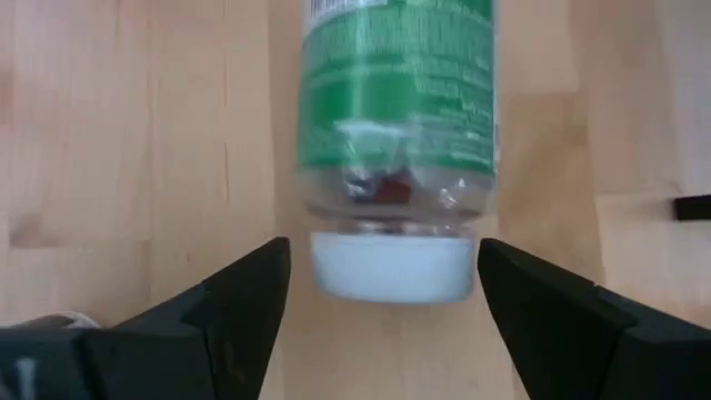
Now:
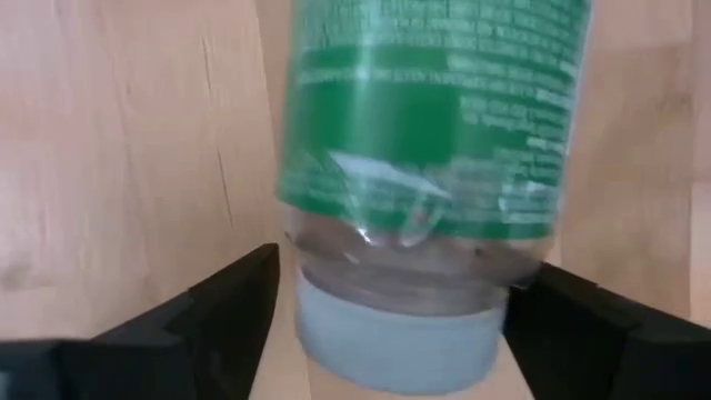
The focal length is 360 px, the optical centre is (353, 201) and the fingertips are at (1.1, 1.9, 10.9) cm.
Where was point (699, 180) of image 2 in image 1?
[600, 194]
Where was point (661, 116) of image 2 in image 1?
[567, 143]
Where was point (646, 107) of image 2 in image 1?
[555, 136]
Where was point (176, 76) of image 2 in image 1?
[199, 88]
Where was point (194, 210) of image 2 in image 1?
[200, 196]
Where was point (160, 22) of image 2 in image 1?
[193, 49]
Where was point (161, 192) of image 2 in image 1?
[172, 180]
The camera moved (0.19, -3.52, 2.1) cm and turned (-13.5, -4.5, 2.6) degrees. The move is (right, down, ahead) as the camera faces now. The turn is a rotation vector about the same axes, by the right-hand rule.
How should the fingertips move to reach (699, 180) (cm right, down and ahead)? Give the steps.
Match in image 1: (600, 194)
Lens distortion: small
Without the rotation = (600, 194) rotated by (13.5, 4.5, -2.6) degrees = (652, 91)
Disparity in y = 91 − 180 = -89 px
Pixels from centre = 91 − 201 = -110 px
Depth = (focal length × move down − pixels from centre × move ahead) ÷ disparity = (360 × (-3.52) − (-110) × 2.1) ÷ (-89) = (-1267.2 − (-231)) ÷ (-89) = -1036.2 ÷ (-89) = 11.6 cm
Right of the camera ≈ 11.3 cm
Down from the camera ≈ -0.7 cm
From the fingertips = (right, down, depth) − fingertips = (11.3, -0.7, 11.6) − (1.1, 1.9, 10.9) = (10.2, -2.6, 0.7) cm
Between the fingers? no
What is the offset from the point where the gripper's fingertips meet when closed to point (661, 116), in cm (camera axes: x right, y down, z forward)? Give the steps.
Match in image 1: (567, 143)
Lens distortion: small
Without the rotation = (567, 143) rotated by (13.5, 4.5, -2.6) degrees = (620, 33)
Disparity in y = 33 − 116 = -83 px
Pixels from centre = 33 − 201 = -168 px
Depth = (focal length × move down − pixels from centre × move ahead) ÷ disparity = (360 × (-3.52) − (-168) × 2.1) ÷ (-83) = (-1267.2 − (-352.8)) ÷ (-83) = -914.4 ÷ (-83) = 11.0 cm
Right of the camera ≈ 9.6 cm
Down from the camera ≈ -2.6 cm
From the fingertips = (right, down, depth) − fingertips = (9.6, -2.6, 11.0) − (1.1, 1.9, 10.9) = (8.5, -4.5, 0.1) cm
Between the fingers? no
